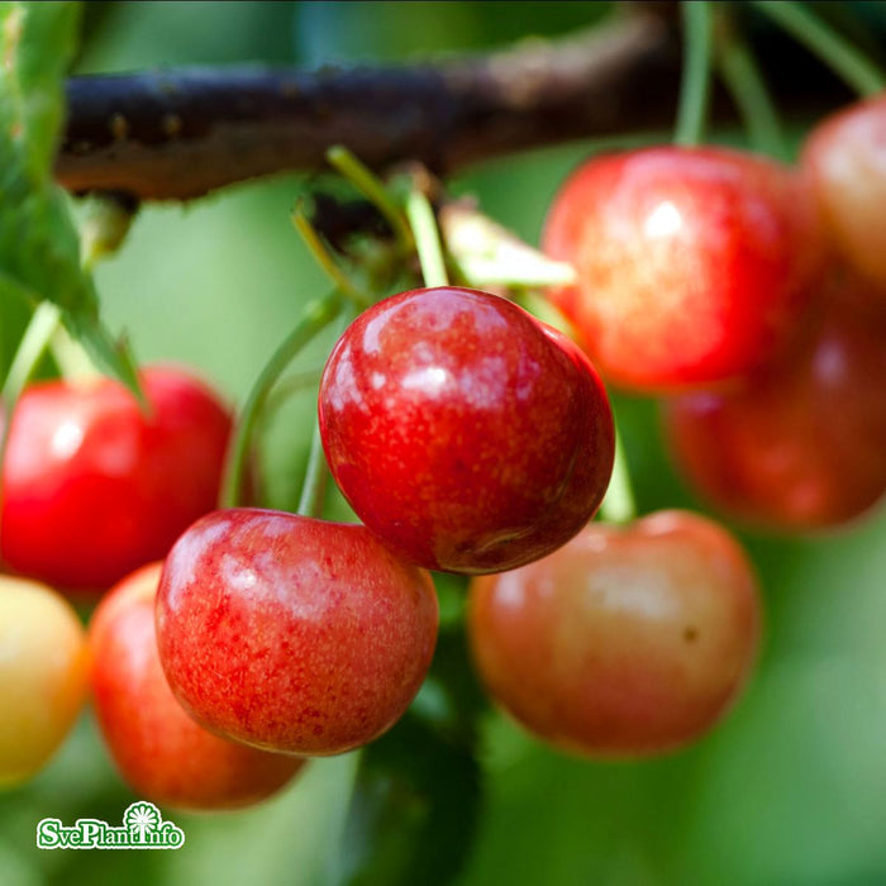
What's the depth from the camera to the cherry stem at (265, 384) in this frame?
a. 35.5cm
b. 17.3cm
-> b. 17.3cm
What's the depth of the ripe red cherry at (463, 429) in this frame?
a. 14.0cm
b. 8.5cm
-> a. 14.0cm
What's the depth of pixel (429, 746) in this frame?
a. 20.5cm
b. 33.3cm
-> a. 20.5cm
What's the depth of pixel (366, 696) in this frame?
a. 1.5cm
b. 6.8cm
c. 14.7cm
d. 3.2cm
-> c. 14.7cm
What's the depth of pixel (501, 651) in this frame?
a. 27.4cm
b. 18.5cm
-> b. 18.5cm
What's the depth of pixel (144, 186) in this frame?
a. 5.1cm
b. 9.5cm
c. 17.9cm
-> c. 17.9cm
